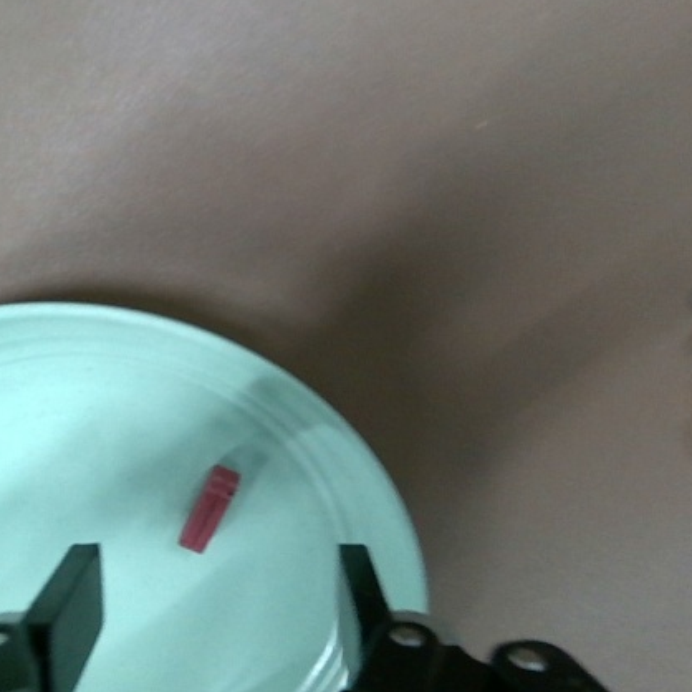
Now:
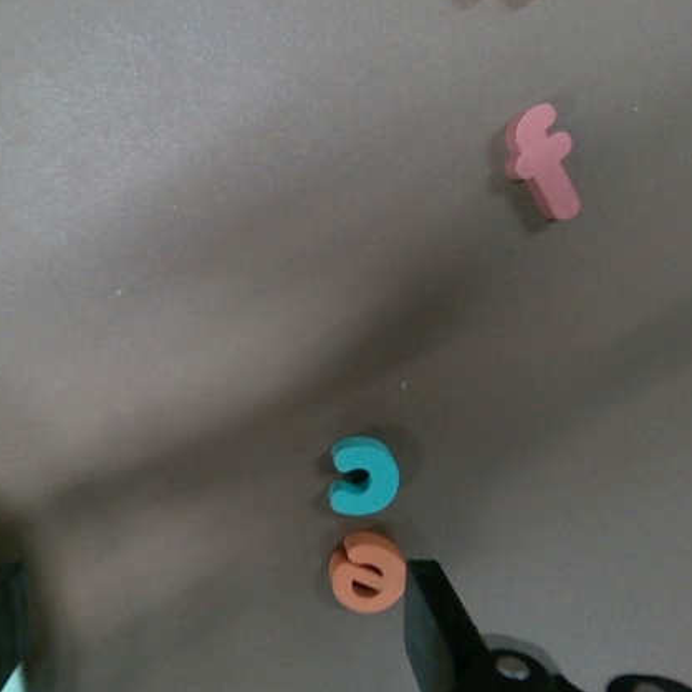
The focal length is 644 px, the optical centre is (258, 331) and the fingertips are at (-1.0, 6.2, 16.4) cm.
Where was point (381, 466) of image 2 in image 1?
out of view
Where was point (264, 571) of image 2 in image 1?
[627, 430]
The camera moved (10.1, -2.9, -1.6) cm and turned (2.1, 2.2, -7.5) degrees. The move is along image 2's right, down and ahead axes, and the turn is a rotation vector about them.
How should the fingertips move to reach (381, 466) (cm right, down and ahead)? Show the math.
In image 1: out of view, so can't triangulate
Depth ≈ 20.1 cm
Right of the camera = (x − centre x) × depth ÷ focal length = (381 − 258) × 20.1 ÷ 644 = 3.8 cm
Down from the camera = (y − centre y) × depth ÷ focal length = (466 − 331) × 20.1 ÷ 644 = 4.2 cm
Offset = (right, down, depth) − fingertips = (3.8, 4.2, 20.1) − (-1.0, 6.2, 16.4) = (4.8, -2.0, 3.7) cm
If I closed now, would that point be between the fingertips? no
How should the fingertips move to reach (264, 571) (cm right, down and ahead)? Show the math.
In image 1: (627, 430)
Lens distortion: small
Corrected for the turn = (627, 430) rotated by (-2.1, -2.2, 7.5) degrees = (580, 497)
Disparity in x = 580 − 264 = 316 px
Pixels from centre = 580 − 258 = 322 px
Depth = (focal length × move right − pixels from centre × move ahead) ÷ disparity = (644 × 10.1 − 322 × (-1.6)) ÷ 316 = (6504.4 − (-515.2)) ÷ 316 = 7019.6 ÷ 316 = 22.2 cm
Right of the camera = (x − centre x) × depth ÷ focal length = (264 − 258) × 22.2 ÷ 644 = 0.2 cm
Down from the camera = (y − centre y) × depth ÷ focal length = (571 − 331) × 22.2 ÷ 644 = 8.3 cm
Offset = (right, down, depth) − fingertips = (0.2, 8.3, 22.2) − (-1.0, 6.2, 16.4) = (1.2, 2.1, 5.8) cm
If I closed now, would that point be between the fingertips? no
